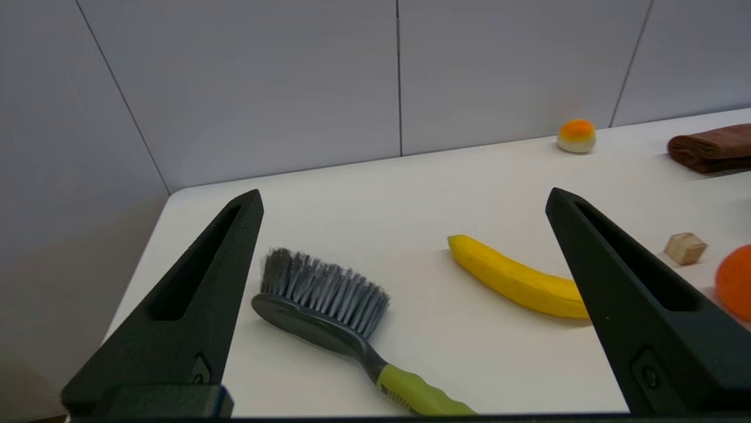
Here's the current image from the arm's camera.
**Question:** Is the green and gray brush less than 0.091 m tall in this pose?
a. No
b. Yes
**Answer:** b. Yes

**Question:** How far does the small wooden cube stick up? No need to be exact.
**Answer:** 0.03 m.

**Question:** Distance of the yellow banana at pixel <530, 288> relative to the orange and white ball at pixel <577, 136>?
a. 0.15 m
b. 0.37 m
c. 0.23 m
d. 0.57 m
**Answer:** b. 0.37 m

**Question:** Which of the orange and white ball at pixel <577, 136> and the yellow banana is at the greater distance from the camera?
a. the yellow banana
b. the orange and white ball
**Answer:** b. the orange and white ball

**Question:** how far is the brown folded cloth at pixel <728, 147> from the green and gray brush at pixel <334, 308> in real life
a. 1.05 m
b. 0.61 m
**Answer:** b. 0.61 m

